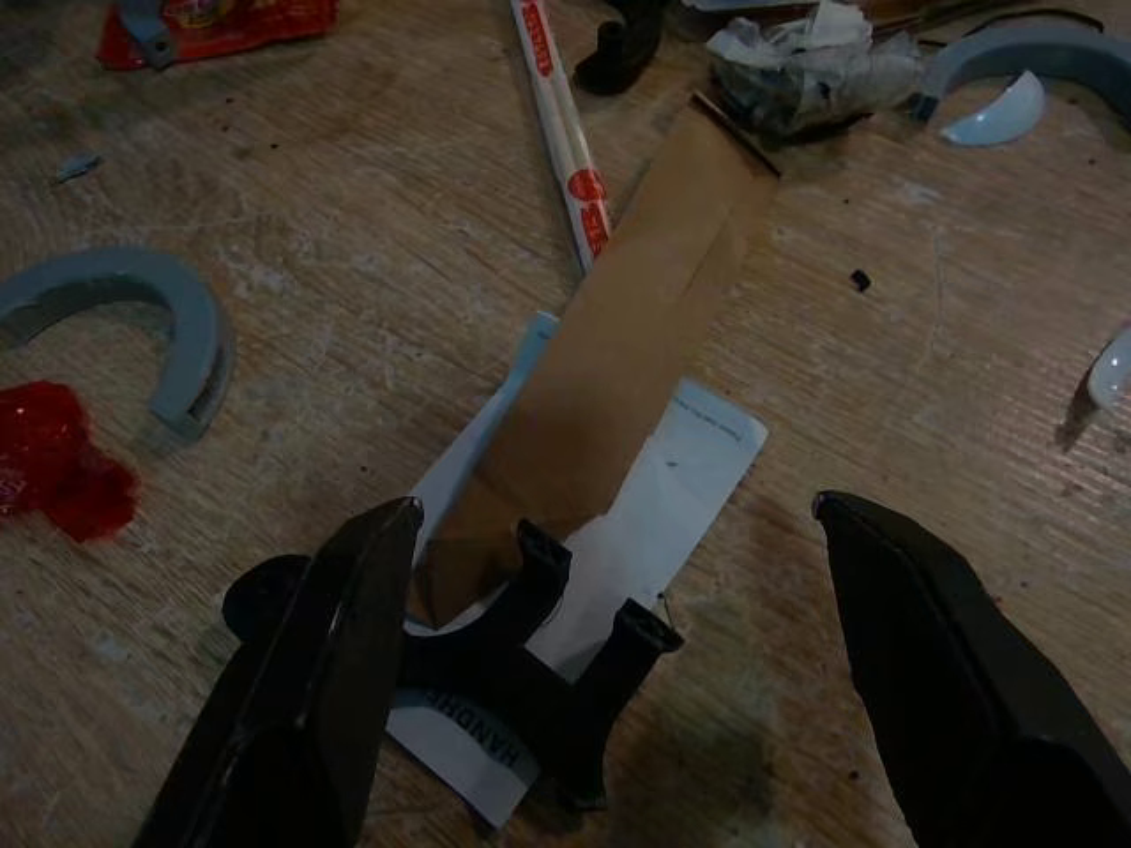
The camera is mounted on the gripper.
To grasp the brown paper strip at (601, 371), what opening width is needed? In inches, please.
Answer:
About 1.0 inches
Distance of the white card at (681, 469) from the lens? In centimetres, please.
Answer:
About 13.4 centimetres
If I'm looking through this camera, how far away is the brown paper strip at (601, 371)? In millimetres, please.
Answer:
About 139 millimetres
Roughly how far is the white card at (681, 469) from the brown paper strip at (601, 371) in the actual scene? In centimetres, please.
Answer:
About 2.4 centimetres
